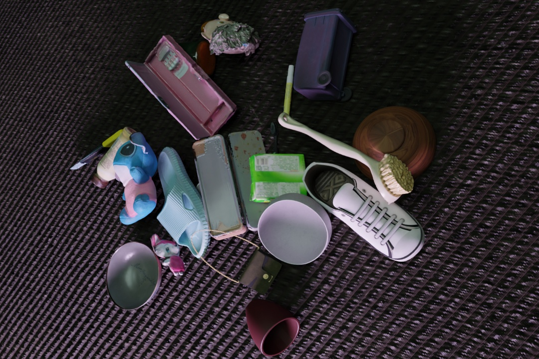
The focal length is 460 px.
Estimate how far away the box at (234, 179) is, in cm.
93.6
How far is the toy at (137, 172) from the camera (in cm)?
101.7
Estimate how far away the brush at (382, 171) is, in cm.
80.3
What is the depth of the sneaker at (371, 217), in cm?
80.4
